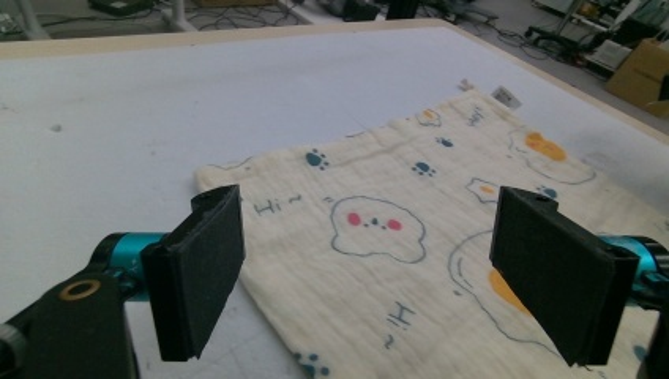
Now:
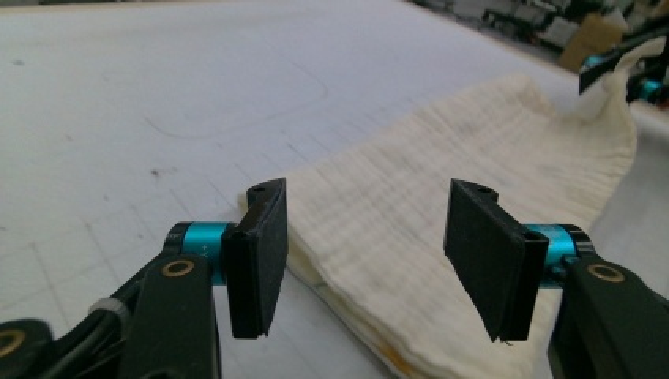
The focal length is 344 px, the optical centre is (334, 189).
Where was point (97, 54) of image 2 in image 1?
[144, 113]
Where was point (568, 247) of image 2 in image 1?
on the gripper
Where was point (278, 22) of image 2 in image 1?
[342, 66]
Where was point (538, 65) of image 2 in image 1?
[631, 126]
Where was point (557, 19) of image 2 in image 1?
[607, 42]
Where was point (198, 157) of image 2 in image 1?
[261, 281]
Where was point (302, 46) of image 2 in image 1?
[370, 101]
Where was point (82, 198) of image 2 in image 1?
hidden
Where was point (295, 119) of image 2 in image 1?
[374, 215]
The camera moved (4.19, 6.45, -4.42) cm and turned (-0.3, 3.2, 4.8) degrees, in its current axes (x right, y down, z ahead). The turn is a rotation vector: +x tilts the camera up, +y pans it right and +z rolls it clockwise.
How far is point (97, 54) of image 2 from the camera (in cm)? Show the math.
In image 1: (144, 113)
Lens distortion: small
With the camera's turn undone = (144, 113) rotated by (0.3, -3.2, -4.8) degrees = (112, 126)
Parallax in y = 126 - 54 = 72 px
Pixels from centre = 126 - 189 = -63 px
Depth = (focal length * move down - pixels from centre * move ahead) / parallax = (344 * 6.45 - (-63) * (-4.42)) / 72 = (2218.8 - 278.46) / 72 = 1940.34 / 72 = 26.9 cm
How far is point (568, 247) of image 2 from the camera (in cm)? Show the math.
In image 1: it moves with the camera, so can't triangulate
Estimated depth: about 7.2 cm
